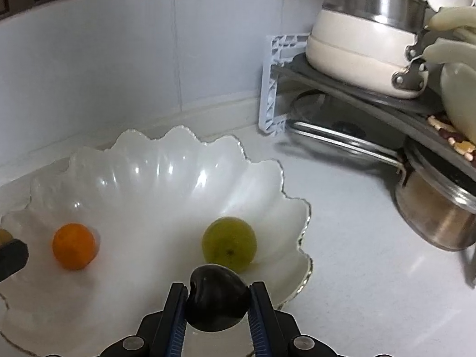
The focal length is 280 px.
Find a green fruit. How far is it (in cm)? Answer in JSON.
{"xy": [229, 238], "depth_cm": 22.8}
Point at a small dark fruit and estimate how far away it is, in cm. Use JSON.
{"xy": [219, 299], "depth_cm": 10.6}
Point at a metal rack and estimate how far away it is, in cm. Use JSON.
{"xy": [285, 57], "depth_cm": 34.1}
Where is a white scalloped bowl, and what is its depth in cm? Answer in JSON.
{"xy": [149, 199], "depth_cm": 31.2}
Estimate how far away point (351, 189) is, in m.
0.35
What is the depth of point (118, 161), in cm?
30.6
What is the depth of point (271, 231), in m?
0.25
